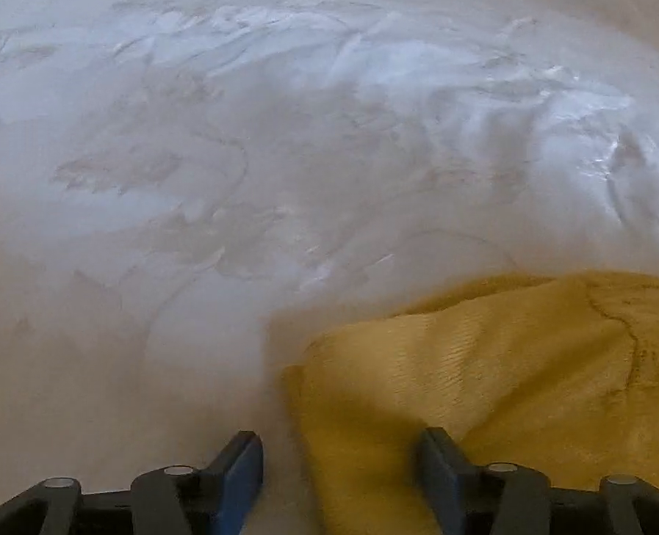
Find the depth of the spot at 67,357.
16.9 centimetres
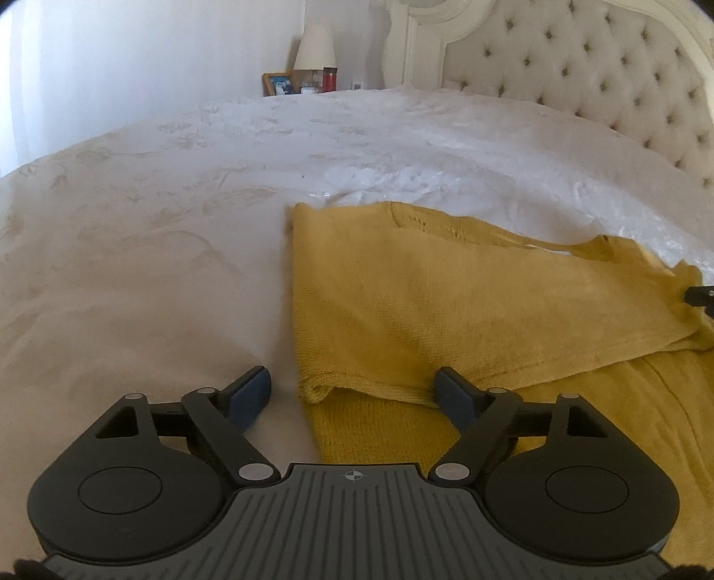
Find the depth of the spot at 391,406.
12.6 centimetres
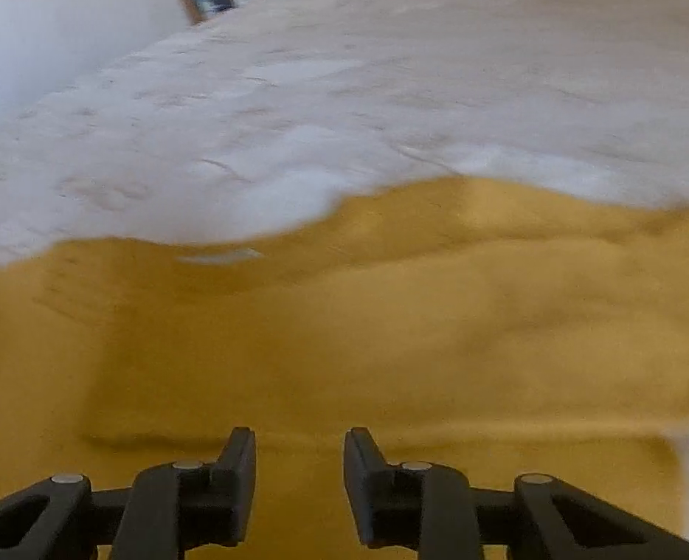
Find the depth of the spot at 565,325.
19.0 centimetres
